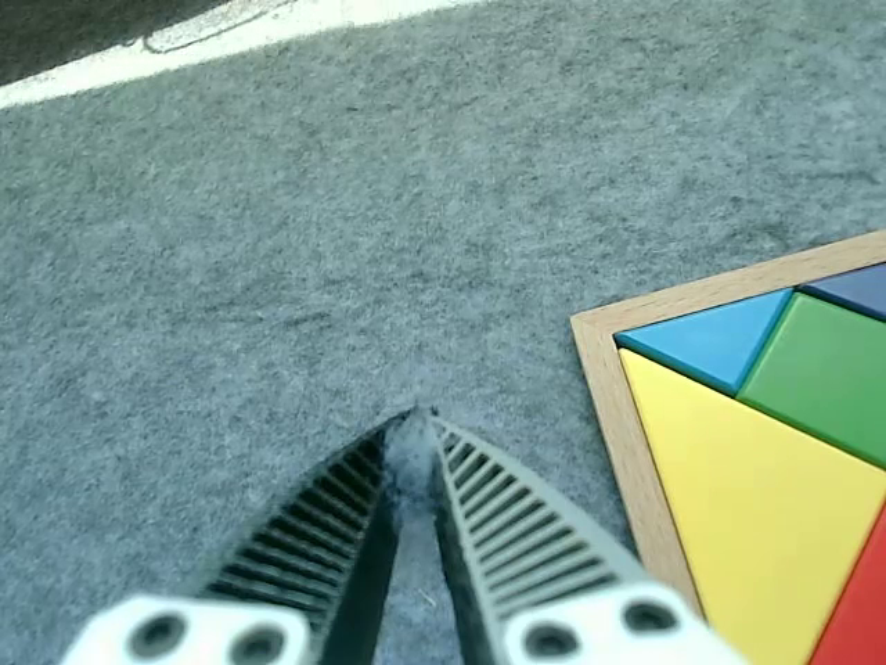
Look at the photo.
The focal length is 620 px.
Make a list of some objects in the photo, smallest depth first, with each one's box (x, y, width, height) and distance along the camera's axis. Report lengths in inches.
1. red triangle block: [810, 507, 76, 158]; 5.1 in
2. yellow triangle block: [620, 349, 266, 316]; 5.7 in
3. green parallelogram block: [738, 294, 148, 174]; 6.2 in
4. wooden puzzle tray: [572, 231, 314, 434]; 6.2 in
5. dark blue block: [802, 263, 84, 58]; 6.4 in
6. blue triangle block: [616, 290, 176, 106]; 6.6 in

